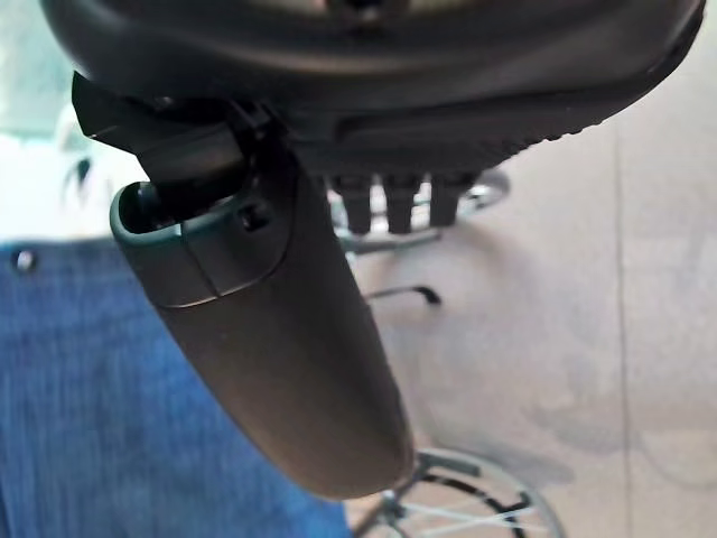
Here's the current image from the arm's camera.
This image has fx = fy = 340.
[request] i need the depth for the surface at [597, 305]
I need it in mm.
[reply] 613 millimeters
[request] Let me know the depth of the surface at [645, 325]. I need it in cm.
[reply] 58.2 centimeters
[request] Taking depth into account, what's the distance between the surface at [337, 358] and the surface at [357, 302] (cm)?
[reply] 1.4 centimeters
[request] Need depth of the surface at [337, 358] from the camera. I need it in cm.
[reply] 7.7 centimeters
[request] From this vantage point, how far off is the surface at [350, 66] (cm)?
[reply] 4.8 centimeters
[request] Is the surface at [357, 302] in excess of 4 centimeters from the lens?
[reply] yes
